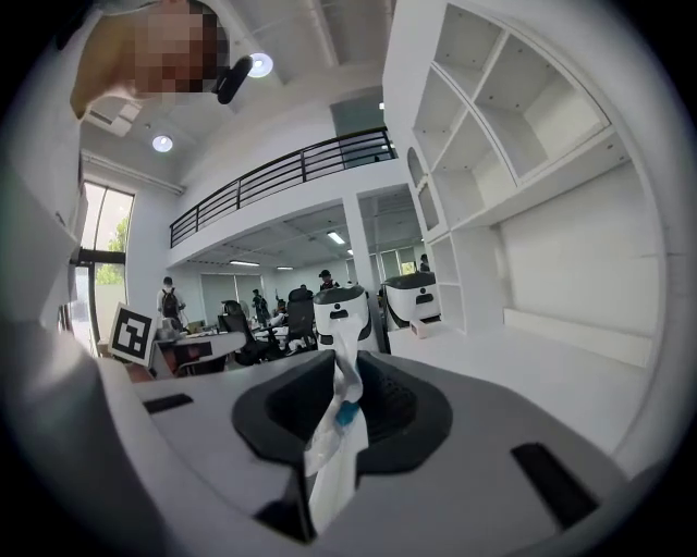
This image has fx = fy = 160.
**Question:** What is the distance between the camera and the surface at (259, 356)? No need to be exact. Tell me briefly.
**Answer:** About 1.8 m from the camera.

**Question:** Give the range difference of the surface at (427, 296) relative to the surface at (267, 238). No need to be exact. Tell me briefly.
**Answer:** About -2.4 m.

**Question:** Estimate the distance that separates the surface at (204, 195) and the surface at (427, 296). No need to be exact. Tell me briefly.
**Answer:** They're about 5.2 m apart.

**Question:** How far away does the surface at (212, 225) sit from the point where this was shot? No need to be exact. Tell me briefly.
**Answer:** Estimated at 2.8 m.

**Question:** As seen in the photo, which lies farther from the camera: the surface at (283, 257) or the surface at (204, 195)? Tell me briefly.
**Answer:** The surface at (283, 257) sits farther back.

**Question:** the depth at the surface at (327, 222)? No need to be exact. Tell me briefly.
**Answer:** Its depth is about 3.6 m.

